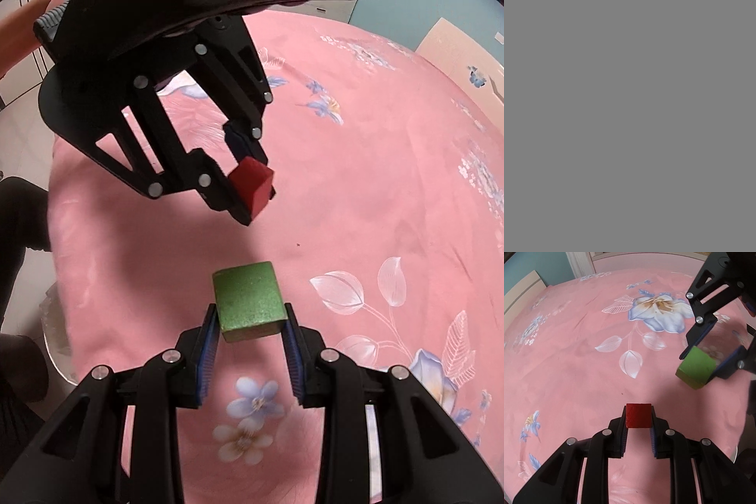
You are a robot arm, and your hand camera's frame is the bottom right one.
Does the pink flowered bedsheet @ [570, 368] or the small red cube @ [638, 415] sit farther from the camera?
the pink flowered bedsheet
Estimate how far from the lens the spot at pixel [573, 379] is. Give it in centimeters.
23.9 cm
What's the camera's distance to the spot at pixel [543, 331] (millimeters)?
376 mm
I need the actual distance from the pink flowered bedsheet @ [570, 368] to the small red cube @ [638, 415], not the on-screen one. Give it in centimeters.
22.6 cm
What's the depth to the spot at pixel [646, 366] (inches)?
8.6 in
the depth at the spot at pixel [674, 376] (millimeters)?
193 mm
